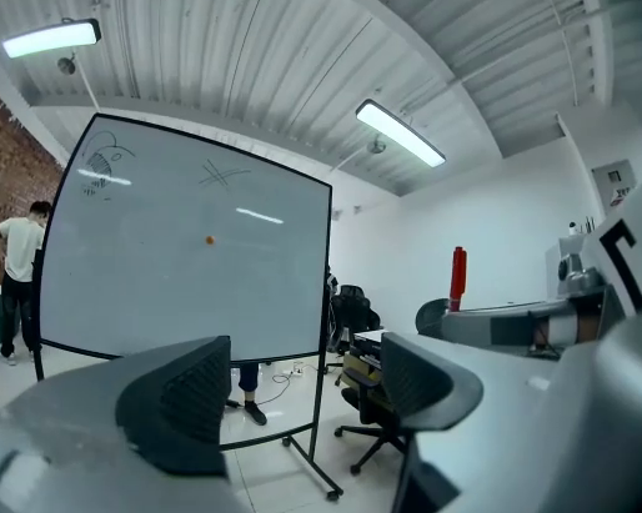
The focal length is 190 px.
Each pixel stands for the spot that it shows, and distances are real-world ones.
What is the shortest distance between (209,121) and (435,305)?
8.368 feet

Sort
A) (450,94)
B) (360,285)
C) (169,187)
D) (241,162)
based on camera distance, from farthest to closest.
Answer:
(360,285) > (450,94) > (241,162) > (169,187)

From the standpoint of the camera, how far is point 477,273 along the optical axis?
1.897 meters

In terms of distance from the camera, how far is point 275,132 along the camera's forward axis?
1922 millimetres

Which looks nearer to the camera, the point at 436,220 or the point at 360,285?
the point at 436,220

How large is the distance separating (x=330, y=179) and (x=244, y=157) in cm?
249.7

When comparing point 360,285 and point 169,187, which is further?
point 360,285

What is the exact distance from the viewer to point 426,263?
2507 millimetres

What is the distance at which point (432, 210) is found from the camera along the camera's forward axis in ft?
8.169

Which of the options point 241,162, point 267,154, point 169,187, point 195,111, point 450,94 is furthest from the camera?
point 267,154

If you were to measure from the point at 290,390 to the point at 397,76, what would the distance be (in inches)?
120.88

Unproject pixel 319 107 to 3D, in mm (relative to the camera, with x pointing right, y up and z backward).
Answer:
(6, 1494, -1577)

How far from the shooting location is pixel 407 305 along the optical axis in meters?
2.684

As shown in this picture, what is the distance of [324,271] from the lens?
91.0cm

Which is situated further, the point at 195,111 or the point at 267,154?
the point at 267,154

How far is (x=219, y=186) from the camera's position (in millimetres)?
629

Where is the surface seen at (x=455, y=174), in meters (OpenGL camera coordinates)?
(1.875, 1.096, -2.189)

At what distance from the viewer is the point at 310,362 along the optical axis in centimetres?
242.7

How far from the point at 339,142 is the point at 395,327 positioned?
2.766 meters

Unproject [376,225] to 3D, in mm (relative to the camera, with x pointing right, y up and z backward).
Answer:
(1035, 569, -3418)

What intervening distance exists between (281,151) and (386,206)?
2.085 metres

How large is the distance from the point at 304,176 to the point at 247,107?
149.8 cm

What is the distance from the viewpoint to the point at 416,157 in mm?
2224
